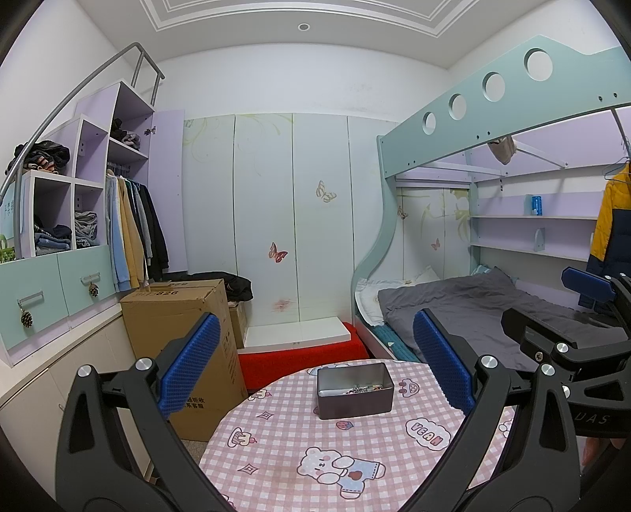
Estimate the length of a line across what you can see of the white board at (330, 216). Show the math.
Physical size ~ 38.2 cm
Opposite edges: (295, 218), (352, 216)
Size in the image = sqrt((352 - 295)**2 + (218 - 216)**2) = 57 px
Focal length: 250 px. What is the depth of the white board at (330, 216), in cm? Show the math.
Distance from the camera = focal length * physical size / size in the image = 250 * 38.2 / 57 = 167.5 cm
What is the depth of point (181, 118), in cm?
130.7
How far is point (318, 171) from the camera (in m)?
1.572
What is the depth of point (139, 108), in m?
1.092
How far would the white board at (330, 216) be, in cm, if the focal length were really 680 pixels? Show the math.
Distance from the camera = focal length * physical size / size in the image = 680 * 38.2 / 57 = 455.7 cm
